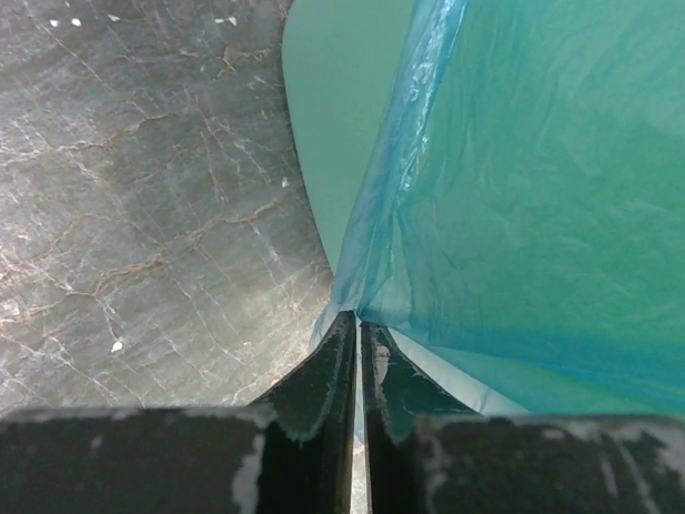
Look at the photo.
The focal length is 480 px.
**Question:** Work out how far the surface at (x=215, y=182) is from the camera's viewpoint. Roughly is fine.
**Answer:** about 222 mm

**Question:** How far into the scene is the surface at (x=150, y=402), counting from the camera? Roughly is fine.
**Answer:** about 227 mm

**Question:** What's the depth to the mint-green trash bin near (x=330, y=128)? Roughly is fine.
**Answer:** about 224 mm

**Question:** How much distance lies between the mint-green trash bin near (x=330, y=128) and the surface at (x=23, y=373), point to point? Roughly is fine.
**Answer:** about 167 mm

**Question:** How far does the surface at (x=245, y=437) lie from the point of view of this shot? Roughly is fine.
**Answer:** about 32 mm

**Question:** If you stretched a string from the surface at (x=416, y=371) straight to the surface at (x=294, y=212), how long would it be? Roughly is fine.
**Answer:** about 159 mm

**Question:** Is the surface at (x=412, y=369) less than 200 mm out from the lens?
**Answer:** yes

